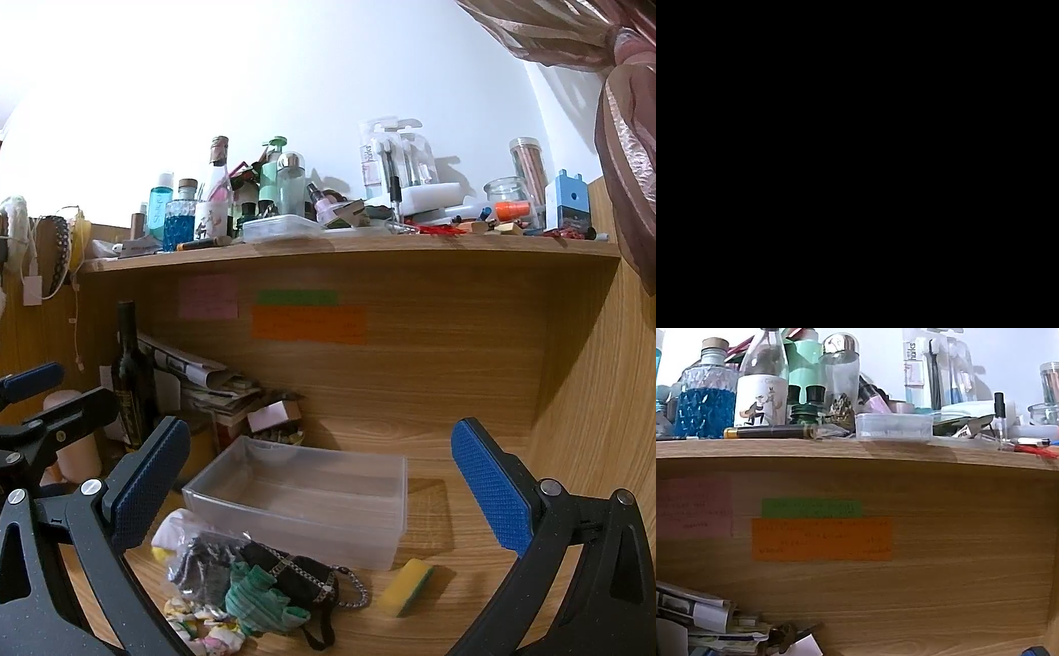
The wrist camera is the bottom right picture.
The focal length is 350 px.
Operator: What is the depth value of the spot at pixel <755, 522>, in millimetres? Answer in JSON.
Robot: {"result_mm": 488}
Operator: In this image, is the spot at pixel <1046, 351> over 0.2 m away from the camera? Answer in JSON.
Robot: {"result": true}
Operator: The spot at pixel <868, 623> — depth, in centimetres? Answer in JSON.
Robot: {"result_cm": 51.2}
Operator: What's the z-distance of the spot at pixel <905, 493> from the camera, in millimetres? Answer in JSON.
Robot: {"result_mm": 524}
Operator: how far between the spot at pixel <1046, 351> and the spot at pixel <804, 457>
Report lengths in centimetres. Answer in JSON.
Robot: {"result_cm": 57.4}
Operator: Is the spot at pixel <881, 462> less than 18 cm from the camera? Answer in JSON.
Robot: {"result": false}
